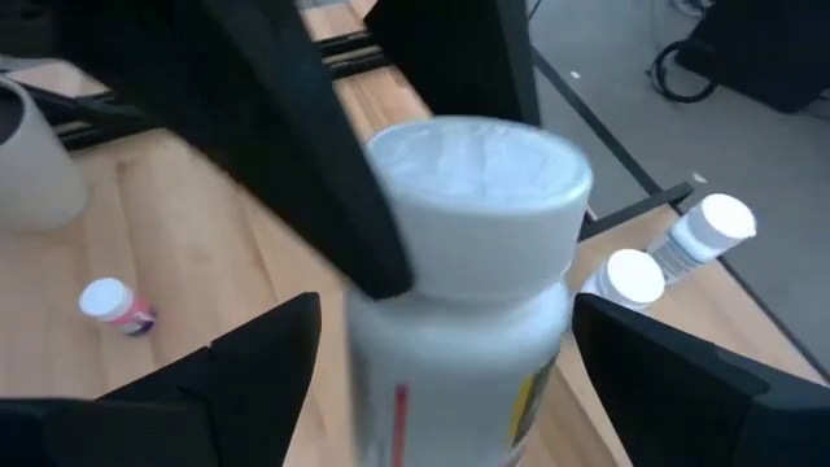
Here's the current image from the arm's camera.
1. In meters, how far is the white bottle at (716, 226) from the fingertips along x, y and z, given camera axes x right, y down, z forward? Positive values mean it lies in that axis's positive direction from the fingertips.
(0.212, -0.027, 0.195)
